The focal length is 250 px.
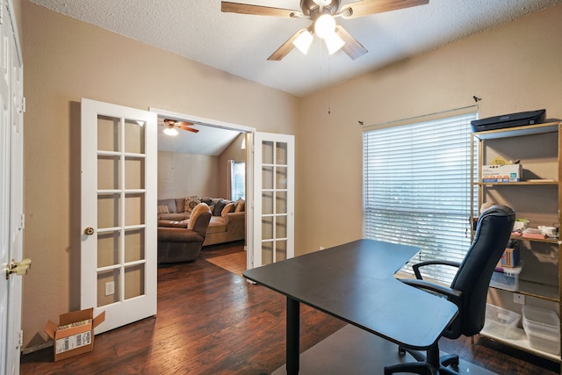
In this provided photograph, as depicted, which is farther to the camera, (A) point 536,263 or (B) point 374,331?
(A) point 536,263

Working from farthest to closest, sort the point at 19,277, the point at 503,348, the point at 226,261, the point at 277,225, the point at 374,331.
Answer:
the point at 226,261, the point at 277,225, the point at 503,348, the point at 19,277, the point at 374,331

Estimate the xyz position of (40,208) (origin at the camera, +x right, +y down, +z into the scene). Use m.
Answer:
(-1.93, 0.17, 1.98)

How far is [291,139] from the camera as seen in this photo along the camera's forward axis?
3.59 m

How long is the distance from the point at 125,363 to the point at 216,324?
2.43 feet

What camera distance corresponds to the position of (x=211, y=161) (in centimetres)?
844

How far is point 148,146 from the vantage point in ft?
7.93

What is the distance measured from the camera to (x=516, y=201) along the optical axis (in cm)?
210

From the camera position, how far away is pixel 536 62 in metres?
2.01

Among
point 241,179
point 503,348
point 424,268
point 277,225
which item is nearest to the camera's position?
point 503,348

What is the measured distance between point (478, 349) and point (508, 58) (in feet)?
8.02

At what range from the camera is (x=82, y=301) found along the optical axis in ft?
6.73

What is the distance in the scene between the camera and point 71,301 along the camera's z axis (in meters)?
2.12

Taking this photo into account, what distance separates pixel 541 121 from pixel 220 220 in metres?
5.11

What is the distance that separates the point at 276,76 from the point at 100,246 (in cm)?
269

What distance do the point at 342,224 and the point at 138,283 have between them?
2.48 meters

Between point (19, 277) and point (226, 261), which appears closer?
point (19, 277)

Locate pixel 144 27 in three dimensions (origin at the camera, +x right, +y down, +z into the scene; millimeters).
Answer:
(-1228, -1437, 2219)

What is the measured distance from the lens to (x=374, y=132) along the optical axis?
3.07 m

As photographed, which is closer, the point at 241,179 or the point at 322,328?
the point at 322,328

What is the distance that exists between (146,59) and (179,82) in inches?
14.1

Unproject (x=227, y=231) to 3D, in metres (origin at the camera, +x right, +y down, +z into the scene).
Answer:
(-1.17, 0.97, 5.45)

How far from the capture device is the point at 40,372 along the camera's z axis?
5.63ft
